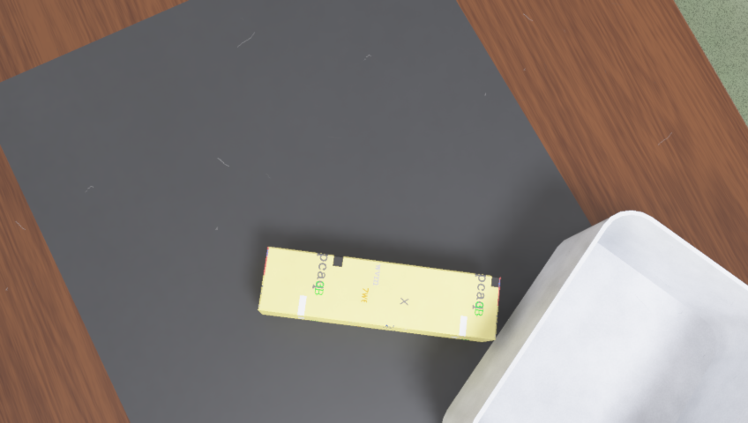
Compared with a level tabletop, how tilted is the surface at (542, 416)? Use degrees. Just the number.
0
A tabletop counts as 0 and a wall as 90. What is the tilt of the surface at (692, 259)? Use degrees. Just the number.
90
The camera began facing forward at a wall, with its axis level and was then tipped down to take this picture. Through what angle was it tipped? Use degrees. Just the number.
77
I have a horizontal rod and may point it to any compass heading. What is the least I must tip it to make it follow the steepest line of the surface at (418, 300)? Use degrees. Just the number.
0
